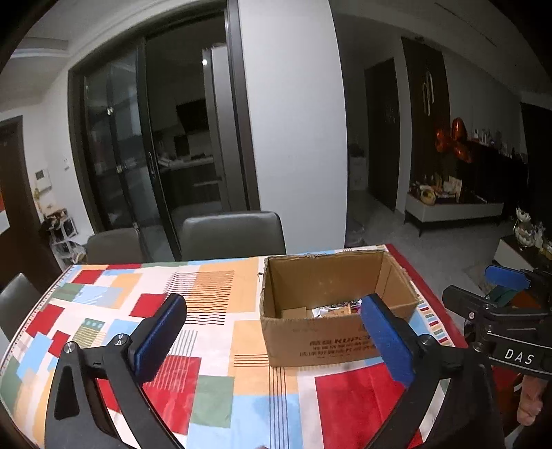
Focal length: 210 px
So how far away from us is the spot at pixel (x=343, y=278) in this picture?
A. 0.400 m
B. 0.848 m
A.
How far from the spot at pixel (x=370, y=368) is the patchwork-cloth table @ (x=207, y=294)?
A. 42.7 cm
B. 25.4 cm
A.
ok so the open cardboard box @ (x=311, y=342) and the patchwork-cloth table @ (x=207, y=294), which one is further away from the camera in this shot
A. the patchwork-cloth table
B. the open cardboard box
A.
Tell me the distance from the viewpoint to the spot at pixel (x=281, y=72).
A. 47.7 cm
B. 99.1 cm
B.
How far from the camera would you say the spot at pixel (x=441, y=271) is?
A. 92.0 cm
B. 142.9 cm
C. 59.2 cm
B.
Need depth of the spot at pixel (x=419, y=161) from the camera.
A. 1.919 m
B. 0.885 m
A.
